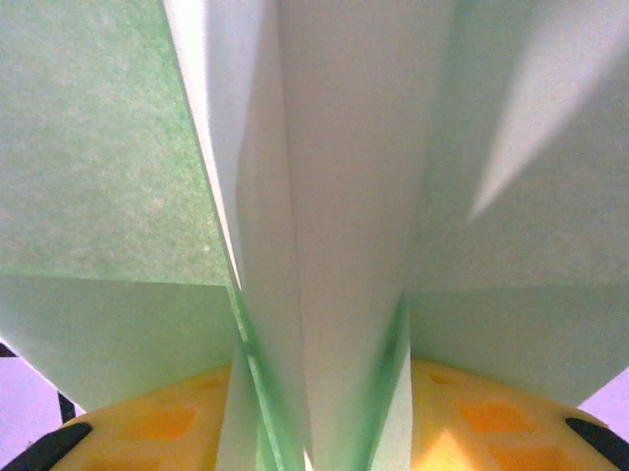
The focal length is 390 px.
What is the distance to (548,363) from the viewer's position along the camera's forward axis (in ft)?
0.300

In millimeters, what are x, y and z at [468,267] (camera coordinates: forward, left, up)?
(84, -34, -6)

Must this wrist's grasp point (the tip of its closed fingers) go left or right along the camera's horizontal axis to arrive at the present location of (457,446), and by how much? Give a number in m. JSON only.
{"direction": "right", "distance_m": 0.019}

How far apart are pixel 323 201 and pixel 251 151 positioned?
0.056 feet

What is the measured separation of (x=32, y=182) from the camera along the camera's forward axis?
0.082 m

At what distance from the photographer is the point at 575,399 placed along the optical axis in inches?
3.75

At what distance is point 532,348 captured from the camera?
90 millimetres

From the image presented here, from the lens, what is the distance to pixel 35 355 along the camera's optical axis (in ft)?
0.284

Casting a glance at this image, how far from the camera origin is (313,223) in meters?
0.077

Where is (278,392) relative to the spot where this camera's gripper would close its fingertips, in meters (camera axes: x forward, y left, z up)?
(0.000, 0.011, -0.002)

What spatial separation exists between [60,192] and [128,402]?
0.046 meters

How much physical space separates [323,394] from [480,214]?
0.177ft

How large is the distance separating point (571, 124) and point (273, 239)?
0.208ft

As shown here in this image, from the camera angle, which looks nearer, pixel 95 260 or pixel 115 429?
pixel 115 429

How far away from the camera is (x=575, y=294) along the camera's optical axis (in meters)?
0.086

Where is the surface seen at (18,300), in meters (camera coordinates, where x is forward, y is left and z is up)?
(0.083, 0.064, -0.013)

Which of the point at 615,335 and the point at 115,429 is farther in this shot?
the point at 615,335

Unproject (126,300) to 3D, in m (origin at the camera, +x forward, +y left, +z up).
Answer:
(0.087, 0.042, -0.014)

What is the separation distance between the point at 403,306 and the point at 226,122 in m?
0.055

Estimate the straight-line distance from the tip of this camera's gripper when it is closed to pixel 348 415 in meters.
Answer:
0.010

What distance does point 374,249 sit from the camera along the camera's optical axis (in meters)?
0.083

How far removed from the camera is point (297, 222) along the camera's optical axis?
3.00 inches

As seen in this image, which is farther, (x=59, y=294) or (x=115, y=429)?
(x=59, y=294)

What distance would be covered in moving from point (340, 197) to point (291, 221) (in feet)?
0.036
